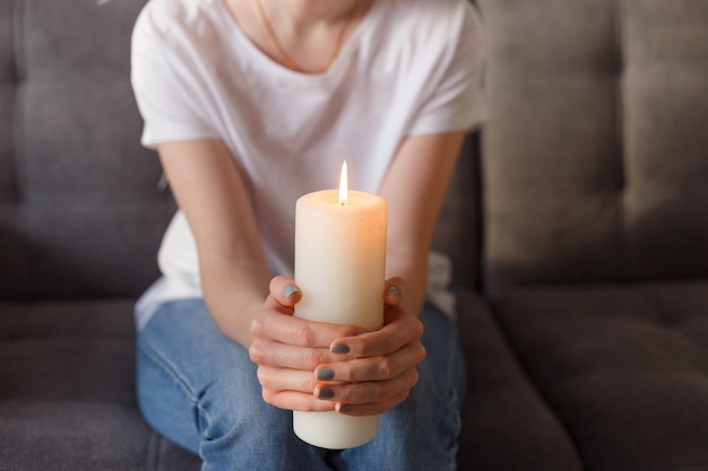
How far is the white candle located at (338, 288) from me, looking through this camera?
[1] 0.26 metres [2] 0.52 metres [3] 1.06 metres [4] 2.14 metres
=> [3]
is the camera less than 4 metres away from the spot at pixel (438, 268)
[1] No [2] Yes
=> [2]
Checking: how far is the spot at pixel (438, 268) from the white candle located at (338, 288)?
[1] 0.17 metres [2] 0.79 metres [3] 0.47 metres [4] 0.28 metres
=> [3]
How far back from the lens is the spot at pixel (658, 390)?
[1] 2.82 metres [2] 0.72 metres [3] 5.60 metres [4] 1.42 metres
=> [4]
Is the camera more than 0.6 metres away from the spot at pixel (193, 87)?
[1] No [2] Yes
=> [2]
